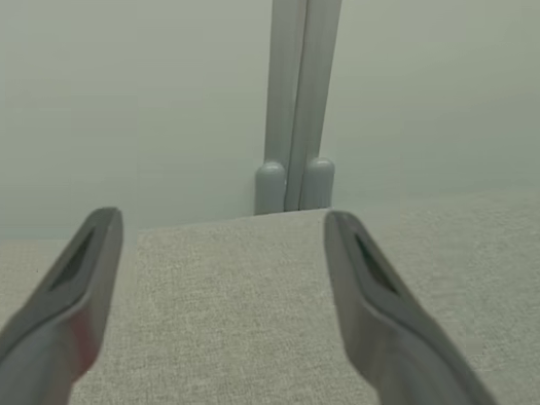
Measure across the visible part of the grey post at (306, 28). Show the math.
Actual size ≈ 7.8 cm
Edge pixels: (270, 26), (337, 31)
Size in pixels = √((337 − 270)² + (31 − 26)²) = 67 px
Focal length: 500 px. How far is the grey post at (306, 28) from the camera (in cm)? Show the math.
Depth = focal length × actual size ÷ size in pixels = 500 × 7.8 ÷ 67 = 58.2 cm
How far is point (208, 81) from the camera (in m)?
0.59
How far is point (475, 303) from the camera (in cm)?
29.3
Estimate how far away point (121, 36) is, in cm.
54.8
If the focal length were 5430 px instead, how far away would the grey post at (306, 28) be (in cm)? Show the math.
Depth = focal length × actual size ÷ size in pixels = 5430 × 7.8 ÷ 67 = 632.1 cm
